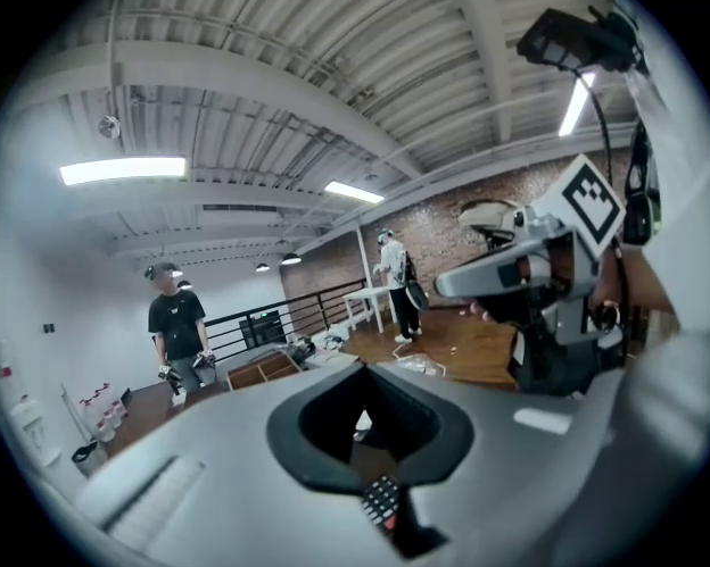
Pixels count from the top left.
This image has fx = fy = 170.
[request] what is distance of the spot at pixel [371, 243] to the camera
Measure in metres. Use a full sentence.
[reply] The spot at pixel [371, 243] is at a depth of 4.167 metres.
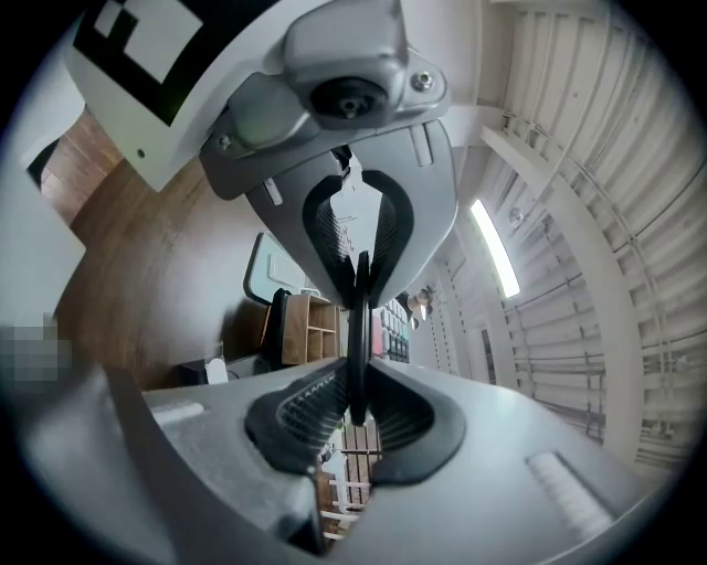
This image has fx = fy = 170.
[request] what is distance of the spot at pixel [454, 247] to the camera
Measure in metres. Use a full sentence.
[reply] The spot at pixel [454, 247] is at a depth of 3.660 metres.
